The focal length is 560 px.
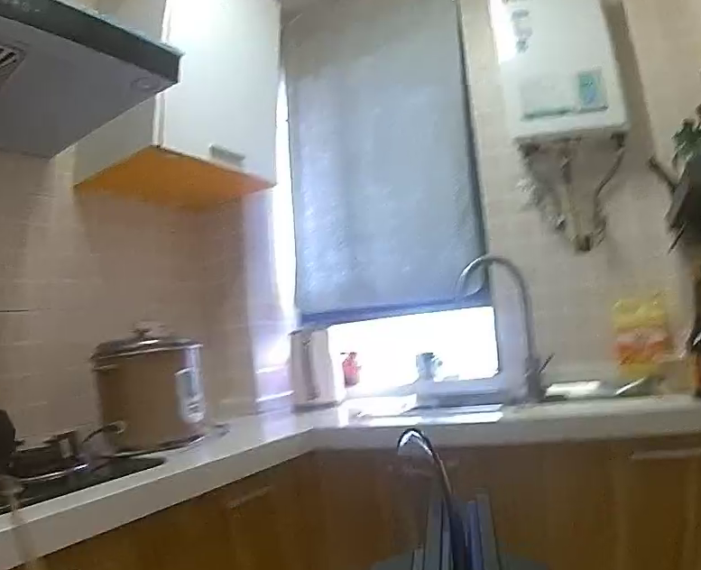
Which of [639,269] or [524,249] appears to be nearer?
[639,269]

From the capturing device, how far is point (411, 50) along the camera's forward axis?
71.35 inches

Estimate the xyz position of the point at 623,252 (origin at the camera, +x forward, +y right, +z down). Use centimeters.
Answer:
(145.1, 76.7, -11.2)

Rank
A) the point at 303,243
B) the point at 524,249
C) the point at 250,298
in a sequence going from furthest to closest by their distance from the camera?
the point at 303,243 → the point at 250,298 → the point at 524,249

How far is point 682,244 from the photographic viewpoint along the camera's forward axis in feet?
4.06

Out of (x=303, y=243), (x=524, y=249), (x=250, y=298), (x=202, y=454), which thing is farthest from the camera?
(x=303, y=243)

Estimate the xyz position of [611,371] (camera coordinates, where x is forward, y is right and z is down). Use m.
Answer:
(1.448, 0.740, 0.233)

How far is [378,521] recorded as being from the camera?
1.15 meters

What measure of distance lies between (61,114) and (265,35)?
79.5 centimetres

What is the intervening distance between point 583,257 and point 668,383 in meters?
0.54

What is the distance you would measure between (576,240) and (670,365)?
1.823 feet

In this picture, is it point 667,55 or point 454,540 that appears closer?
point 454,540

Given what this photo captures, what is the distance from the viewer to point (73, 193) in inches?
54.98

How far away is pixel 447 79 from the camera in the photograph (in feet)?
5.72

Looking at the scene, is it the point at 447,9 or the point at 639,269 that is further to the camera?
the point at 447,9

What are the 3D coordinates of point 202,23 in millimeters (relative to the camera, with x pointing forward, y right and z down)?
(1409, -438, -739)

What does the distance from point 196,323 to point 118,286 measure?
1.112ft

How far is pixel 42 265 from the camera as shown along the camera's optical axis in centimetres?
128.6

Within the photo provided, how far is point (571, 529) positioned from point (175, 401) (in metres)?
0.89

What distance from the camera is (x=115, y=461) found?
979 millimetres

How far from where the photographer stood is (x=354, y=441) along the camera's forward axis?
1.17m

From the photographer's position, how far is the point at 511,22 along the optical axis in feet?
5.00

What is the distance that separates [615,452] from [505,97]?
1.05 meters
